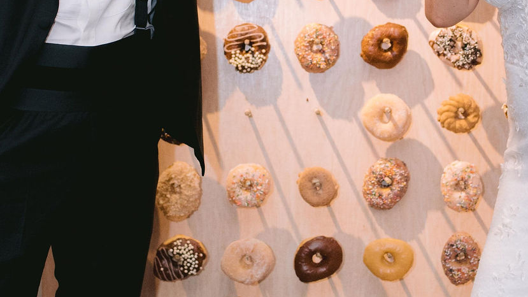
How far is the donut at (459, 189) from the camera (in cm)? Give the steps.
Endpoints: (460, 160), (460, 212)
Physical span ≈ 12.4 cm
Span in the image = 212 - 160 = 52 px
Focal length ≈ 1230 px
Depth = focal length * physical span / span in the image = 1230 * 12.4 / 52 = 293.3 cm
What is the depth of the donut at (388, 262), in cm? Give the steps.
Endpoints: (363, 259), (414, 259)
Physical span ≈ 12.3 cm
Span in the image = 414 - 363 = 51 px
Depth = focal length * physical span / span in the image = 1230 * 12.3 / 51 = 296.6 cm
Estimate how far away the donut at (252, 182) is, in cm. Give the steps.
Endpoints: (225, 185), (272, 185)
Physical span ≈ 11.2 cm
Span in the image = 272 - 225 = 47 px
Depth = focal length * physical span / span in the image = 1230 * 11.2 / 47 = 293.1 cm
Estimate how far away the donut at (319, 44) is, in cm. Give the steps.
Endpoints: (316, 22), (316, 72)
Physical span ≈ 11.9 cm
Span in the image = 72 - 22 = 50 px
Depth = focal length * physical span / span in the image = 1230 * 11.9 / 50 = 292.7 cm
